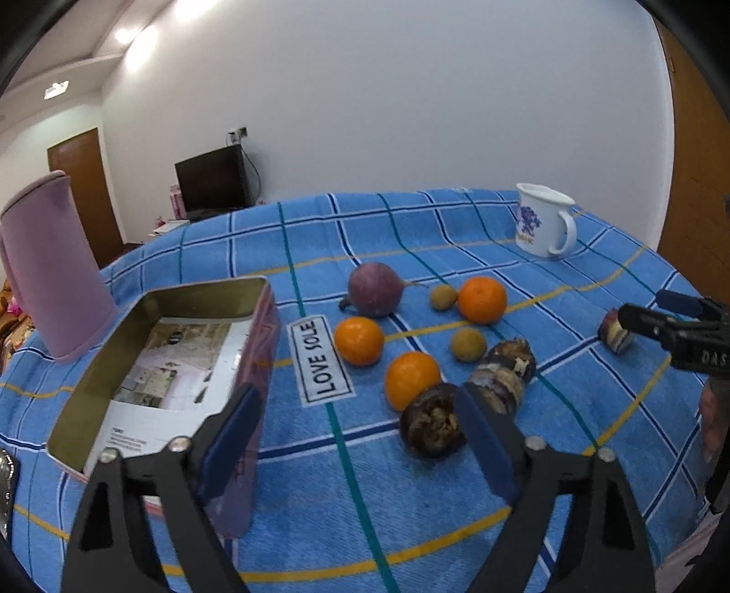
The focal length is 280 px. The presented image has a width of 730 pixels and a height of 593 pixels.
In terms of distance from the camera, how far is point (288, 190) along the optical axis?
157.9 centimetres

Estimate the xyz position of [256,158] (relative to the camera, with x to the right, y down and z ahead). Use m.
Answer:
(-0.656, -0.994, 1.524)

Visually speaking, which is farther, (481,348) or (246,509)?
(481,348)

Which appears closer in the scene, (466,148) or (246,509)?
(246,509)

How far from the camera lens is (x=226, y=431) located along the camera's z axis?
0.07m

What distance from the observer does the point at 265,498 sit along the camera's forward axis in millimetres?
126

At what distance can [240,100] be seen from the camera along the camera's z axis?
4.282 feet

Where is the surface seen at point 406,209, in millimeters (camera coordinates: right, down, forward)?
(74, -156, 399)

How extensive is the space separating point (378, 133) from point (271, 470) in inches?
56.82

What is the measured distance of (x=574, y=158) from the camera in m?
0.82

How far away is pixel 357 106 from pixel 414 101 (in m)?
0.29

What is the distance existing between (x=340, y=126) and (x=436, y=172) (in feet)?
1.83

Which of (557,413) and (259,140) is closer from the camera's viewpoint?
(557,413)

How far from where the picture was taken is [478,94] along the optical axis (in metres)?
0.87

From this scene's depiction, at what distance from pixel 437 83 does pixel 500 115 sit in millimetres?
320

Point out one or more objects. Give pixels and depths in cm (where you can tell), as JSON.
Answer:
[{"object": "pink upright cylinder", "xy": [55, 269]}, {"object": "open pink tin box", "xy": [183, 365], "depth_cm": 20.9}, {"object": "purple round fruit", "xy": [375, 290], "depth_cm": 22.7}, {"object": "blue checked cloth", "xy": [411, 228], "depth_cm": 39.6}]

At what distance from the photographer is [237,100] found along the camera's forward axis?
51.58 inches

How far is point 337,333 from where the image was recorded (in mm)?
203
